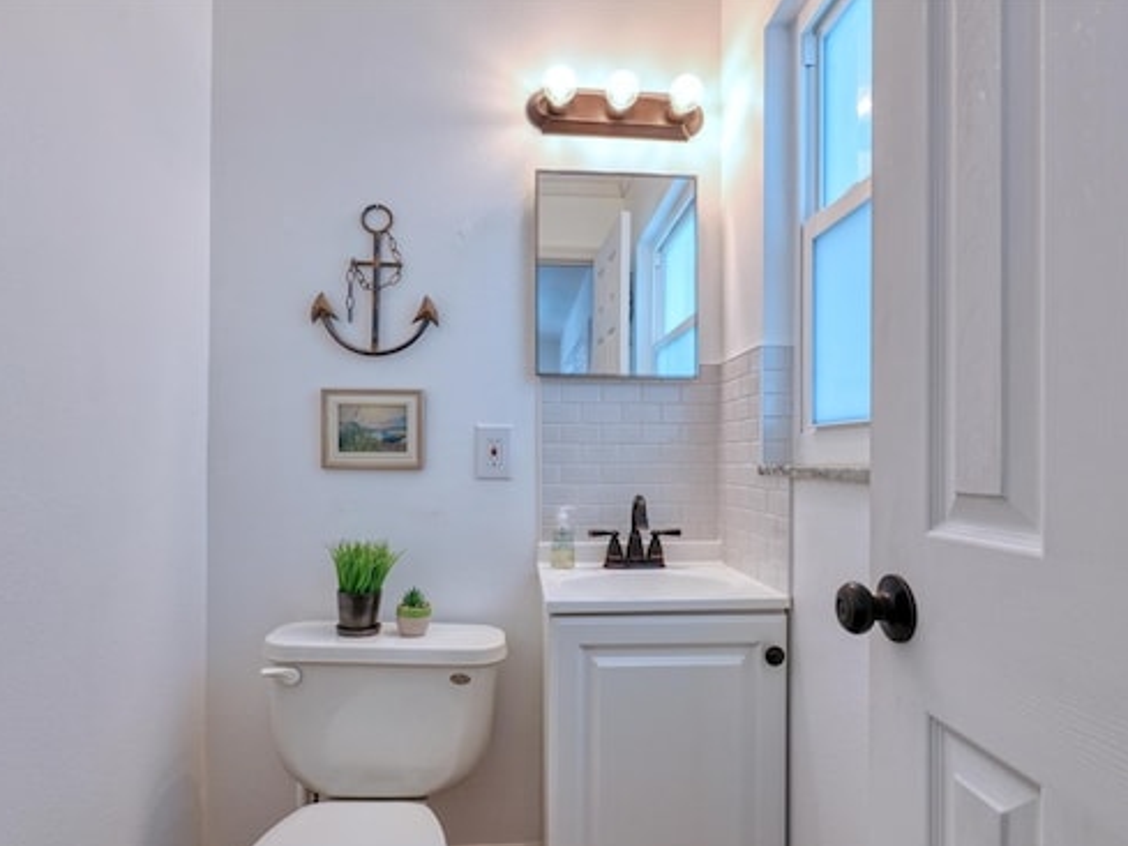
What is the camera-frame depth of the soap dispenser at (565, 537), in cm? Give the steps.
Edge pixels: (564, 505), (563, 569)
Real size across the view ~ 15.8 cm
Size in pixels = sqrt((564 - 563)**2 + (569 - 505)**2) = 64 px
Focal length ~ 650 px
Distance from the camera = focal length * real size / size in pixels = 650 * 15.8 / 64 = 160.5 cm
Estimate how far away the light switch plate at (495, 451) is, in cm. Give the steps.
Edge pixels: (493, 423), (493, 480)
Real size across the view ~ 14.2 cm
Size in pixels = 480 - 423 = 57 px
Distance from the camera = focal length * real size / size in pixels = 650 * 14.2 / 57 = 161.9 cm
